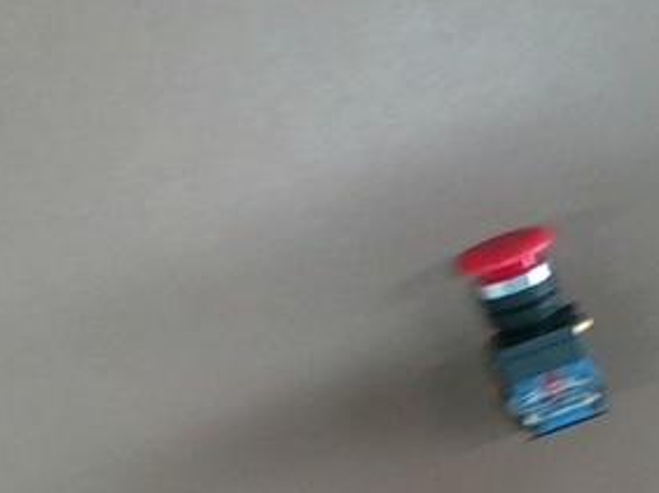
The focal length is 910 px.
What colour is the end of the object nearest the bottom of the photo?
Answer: Blue
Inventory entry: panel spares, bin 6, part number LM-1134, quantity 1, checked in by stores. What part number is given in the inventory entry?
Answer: The part number is LM-1134.
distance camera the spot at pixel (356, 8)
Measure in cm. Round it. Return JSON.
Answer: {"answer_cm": 37}
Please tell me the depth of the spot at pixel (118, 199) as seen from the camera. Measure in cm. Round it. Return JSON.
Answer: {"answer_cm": 39}
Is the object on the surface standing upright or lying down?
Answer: Lying on its side
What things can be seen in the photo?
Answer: A mushroom-head push-button switch on a plain surface
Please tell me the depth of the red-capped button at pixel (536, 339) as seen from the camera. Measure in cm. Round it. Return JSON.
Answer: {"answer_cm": 35}
